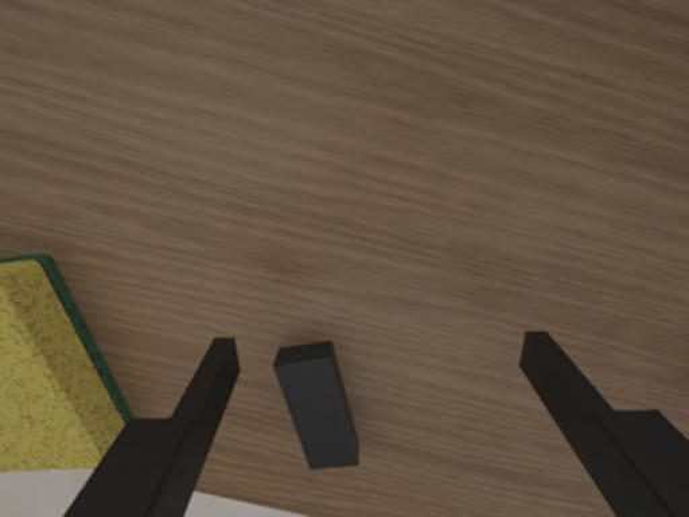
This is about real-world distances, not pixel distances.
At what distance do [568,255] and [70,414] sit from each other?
0.727 ft

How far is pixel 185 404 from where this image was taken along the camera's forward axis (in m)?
0.108

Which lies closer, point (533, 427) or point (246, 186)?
point (246, 186)

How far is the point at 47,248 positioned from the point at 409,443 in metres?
0.196

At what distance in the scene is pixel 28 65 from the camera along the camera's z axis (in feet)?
0.434

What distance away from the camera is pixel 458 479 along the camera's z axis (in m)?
0.207

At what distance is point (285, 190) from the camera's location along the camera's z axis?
0.145 metres

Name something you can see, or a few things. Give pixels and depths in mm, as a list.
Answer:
- block [318,404]: 172 mm
- sponge [51,374]: 157 mm

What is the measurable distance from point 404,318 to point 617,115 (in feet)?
0.353

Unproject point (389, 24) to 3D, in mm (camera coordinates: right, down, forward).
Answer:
(15, -75, 120)

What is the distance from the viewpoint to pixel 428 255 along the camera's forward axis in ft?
0.501

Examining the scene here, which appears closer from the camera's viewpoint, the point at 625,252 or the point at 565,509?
the point at 625,252

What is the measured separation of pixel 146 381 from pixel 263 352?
0.218 feet

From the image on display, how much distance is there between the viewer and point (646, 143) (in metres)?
0.130

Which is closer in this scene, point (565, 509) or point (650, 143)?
point (650, 143)

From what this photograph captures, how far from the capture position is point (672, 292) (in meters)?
0.153

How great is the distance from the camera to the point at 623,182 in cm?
13.6

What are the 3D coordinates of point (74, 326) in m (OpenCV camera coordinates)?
(-0.124, 0.031, 0.172)
